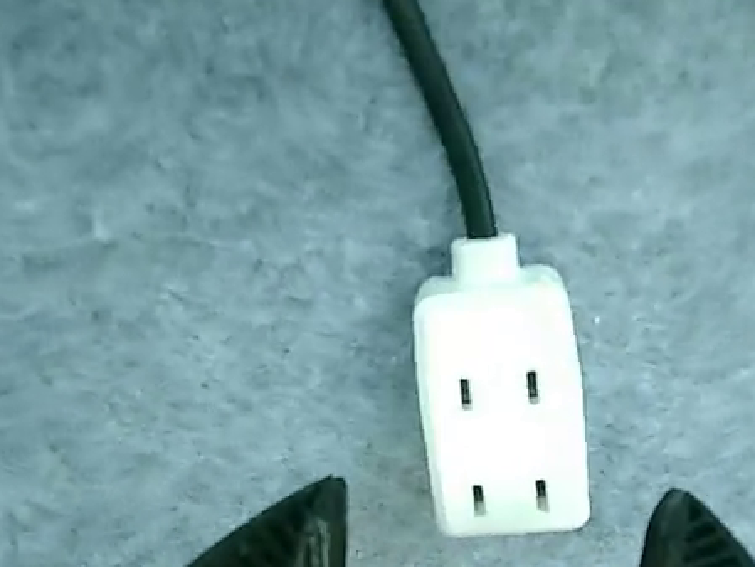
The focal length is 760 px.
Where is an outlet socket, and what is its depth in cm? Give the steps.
Position in the image: (501, 364)
Edges: (487, 239), (512, 534)
Size in the image = sqrt((512 - 487)^2 + (534 - 239)^2) = 296 px
Real size ≈ 5.7 cm
Depth = focal length * real size / size in the image = 760 * 5.7 / 296 = 14.6 cm
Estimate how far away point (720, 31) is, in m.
0.134
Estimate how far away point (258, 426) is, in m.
0.173
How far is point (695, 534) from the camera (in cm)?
11.1
